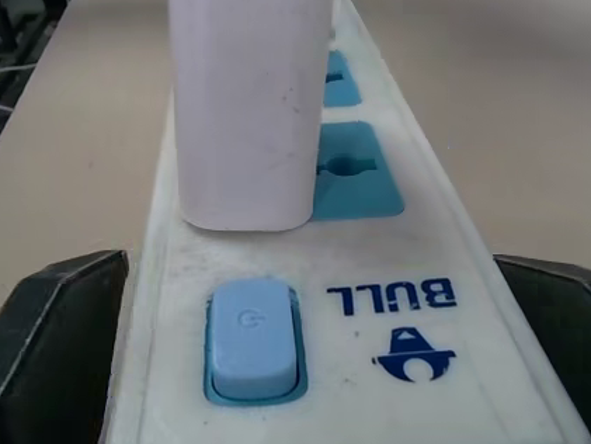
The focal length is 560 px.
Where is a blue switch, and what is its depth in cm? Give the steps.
Location: (253, 336)
Endpoints: (254, 278), (254, 405)
Size in the image = 405 - 278 = 127 px
Physical size ≈ 1.7 cm
Distance from the camera = focal length · physical size / size in the image = 560 · 1.7 / 127 = 7.5 cm
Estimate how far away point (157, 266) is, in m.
0.09
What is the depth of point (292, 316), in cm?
7.6
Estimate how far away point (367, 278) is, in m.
0.08
